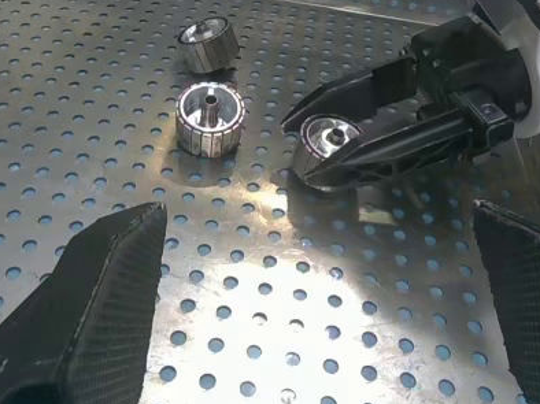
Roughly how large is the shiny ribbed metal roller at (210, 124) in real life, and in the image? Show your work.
True size ≈ 3.9 cm
Edges: (210, 82), (210, 156)
Size in pixels = 156 - 82 = 74 px
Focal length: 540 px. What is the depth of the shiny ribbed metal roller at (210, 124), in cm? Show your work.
Depth = focal length * true size / size in pixels = 540 * 3.9 / 74 = 28.5 cm
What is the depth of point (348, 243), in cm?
25.0
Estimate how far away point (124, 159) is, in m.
0.275
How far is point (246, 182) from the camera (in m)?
0.272
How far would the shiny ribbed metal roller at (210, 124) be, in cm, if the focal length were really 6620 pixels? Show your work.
Depth = focal length * true size / size in pixels = 6620 * 3.9 / 74 = 348.9 cm
